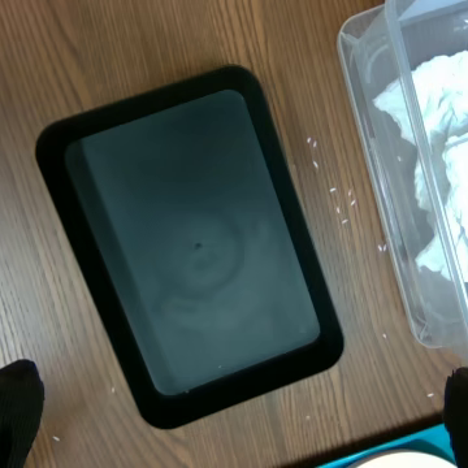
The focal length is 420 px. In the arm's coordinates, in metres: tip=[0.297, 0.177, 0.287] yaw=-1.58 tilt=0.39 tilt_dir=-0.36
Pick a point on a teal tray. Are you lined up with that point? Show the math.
Teal tray: pixel (428, 441)
Going straight down, the gripper lands at: (198, 242)
Gap right in the picture: about 0.233 m
Gap up in the picture: about -0.204 m
Picture right, in the arm's axes = (cos(yaw), sin(yaw)) = (cos(-1.58), sin(-1.58)) = (-0.009, -1.000)
Picture up, in the arm's axes = (-sin(yaw), cos(yaw)) = (1.000, -0.009)
Move = gap right * picture right + gap up * picture up = 0.233 * (-0.009, -1.000) + (-0.204) * (1.000, -0.009) = (-0.206, -0.231) m
New position = tip + move = (0.297, 0.177) + (-0.206, -0.231) = (0.091, -0.054) m
Distance to move = sqrt((-0.206)^2 + (-0.231)^2) = 0.310 m
Lined up (within 0.02 m)? 0.310 >= 0.02, so no
